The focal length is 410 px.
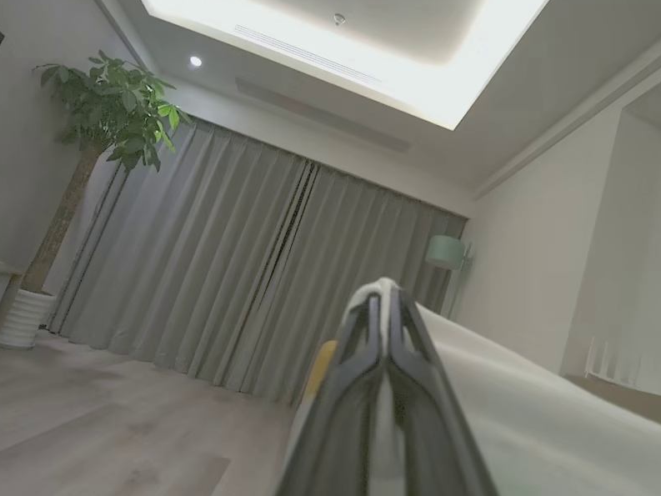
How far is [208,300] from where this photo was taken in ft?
11.29

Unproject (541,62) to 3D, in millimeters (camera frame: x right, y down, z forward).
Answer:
(1121, -998, 2079)

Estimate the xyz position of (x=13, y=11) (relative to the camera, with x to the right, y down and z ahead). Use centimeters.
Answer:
(-160.2, -120.2, 223.1)

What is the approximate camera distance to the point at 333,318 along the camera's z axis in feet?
11.11

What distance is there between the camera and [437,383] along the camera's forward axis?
7.0 centimetres

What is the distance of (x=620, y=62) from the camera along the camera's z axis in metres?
1.85

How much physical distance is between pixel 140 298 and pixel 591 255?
10.494 ft

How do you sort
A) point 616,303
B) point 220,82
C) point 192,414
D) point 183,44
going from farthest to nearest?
1. point 220,82
2. point 183,44
3. point 192,414
4. point 616,303

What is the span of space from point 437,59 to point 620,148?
1.23 meters

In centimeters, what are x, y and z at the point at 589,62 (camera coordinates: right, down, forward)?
(130.8, -95.0, 193.4)

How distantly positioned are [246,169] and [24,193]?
1.54 meters

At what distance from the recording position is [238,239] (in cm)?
354.3

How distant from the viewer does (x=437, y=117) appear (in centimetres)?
288.6

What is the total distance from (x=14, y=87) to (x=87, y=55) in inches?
24.10

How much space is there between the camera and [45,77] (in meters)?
2.56

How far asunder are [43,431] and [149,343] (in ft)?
5.50

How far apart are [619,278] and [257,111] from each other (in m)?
3.08

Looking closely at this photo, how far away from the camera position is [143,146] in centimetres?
284.9

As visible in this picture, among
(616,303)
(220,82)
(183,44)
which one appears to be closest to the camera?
(616,303)

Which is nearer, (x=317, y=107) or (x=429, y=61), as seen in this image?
(x=429, y=61)

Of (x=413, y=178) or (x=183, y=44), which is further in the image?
(x=413, y=178)

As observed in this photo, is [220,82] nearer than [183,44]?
No

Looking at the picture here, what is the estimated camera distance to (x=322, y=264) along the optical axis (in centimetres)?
352.8
